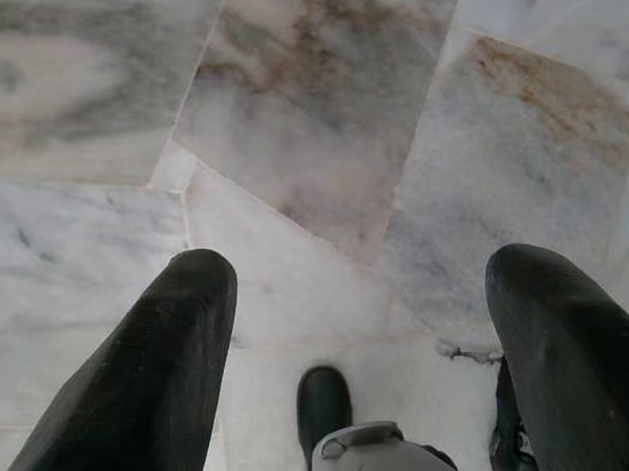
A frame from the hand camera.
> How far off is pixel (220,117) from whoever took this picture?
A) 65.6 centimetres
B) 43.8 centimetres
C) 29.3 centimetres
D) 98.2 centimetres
A
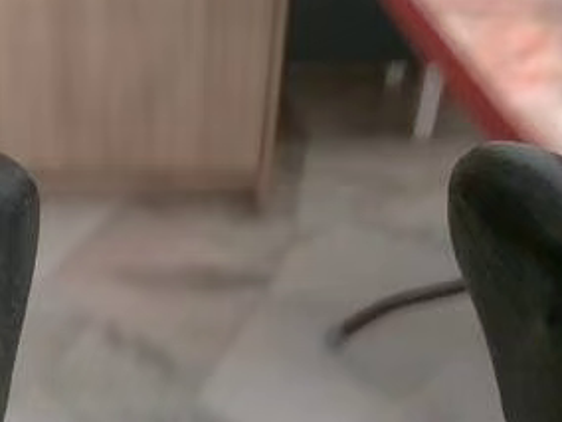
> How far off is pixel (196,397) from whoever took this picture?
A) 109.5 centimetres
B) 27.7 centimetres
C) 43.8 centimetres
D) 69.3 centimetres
A
